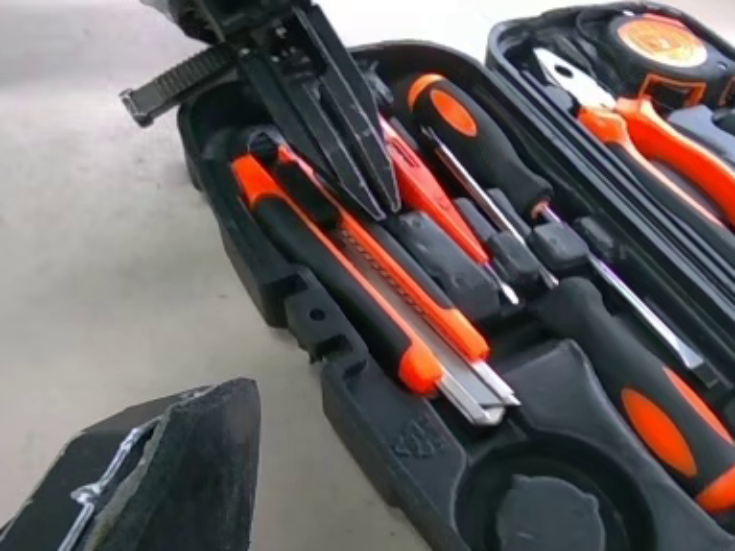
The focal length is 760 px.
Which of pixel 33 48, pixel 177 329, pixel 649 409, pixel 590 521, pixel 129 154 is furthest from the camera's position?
pixel 33 48

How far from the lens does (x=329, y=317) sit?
23.9 cm

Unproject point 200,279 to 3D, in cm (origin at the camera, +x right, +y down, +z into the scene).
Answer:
(-5.9, 0.2, 27.8)

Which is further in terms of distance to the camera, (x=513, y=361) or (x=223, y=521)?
(x=513, y=361)

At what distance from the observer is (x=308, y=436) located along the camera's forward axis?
242mm

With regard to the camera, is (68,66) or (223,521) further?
(68,66)

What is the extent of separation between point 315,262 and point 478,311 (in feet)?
0.19

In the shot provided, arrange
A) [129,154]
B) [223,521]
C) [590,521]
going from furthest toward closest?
[129,154], [590,521], [223,521]

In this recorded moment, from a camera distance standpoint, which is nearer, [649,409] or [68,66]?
[649,409]

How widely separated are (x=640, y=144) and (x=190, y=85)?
0.19 meters

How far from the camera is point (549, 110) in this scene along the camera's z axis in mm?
322

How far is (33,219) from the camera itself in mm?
287

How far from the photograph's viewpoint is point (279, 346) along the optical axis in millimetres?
264

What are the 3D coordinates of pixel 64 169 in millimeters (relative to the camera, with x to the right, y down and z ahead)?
(-116, -40, 305)

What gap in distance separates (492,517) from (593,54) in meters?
0.25

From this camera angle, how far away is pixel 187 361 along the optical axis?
0.26 metres

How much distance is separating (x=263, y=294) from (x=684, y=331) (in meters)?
0.15

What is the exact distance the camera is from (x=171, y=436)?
0.251ft

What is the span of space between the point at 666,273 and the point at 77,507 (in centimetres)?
25.4

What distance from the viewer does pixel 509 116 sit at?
324 millimetres

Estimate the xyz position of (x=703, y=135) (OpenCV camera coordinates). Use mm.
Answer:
(152, -64, 334)

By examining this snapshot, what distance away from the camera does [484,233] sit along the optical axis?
282 millimetres

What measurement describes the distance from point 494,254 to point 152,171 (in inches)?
5.49
